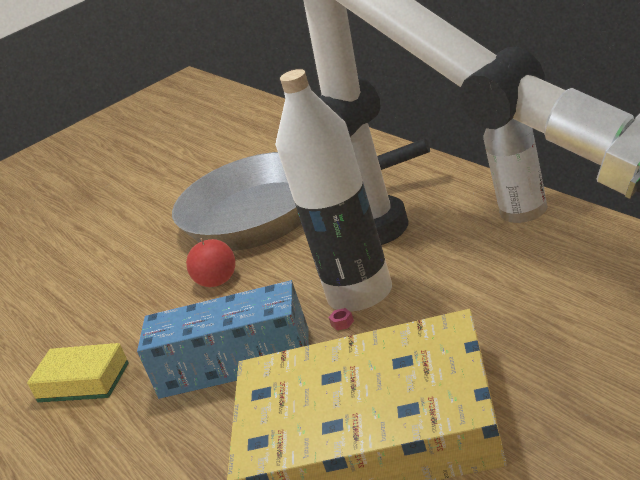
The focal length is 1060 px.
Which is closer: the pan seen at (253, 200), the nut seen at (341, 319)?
nut

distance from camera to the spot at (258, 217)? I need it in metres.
1.62

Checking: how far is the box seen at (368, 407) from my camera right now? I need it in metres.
1.09

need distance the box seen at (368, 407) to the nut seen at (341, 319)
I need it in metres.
0.24

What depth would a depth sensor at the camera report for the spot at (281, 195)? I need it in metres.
1.66

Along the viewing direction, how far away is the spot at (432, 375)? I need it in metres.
1.11

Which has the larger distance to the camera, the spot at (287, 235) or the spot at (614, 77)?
spot at (614, 77)

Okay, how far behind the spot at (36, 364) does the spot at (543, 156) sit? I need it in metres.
1.49

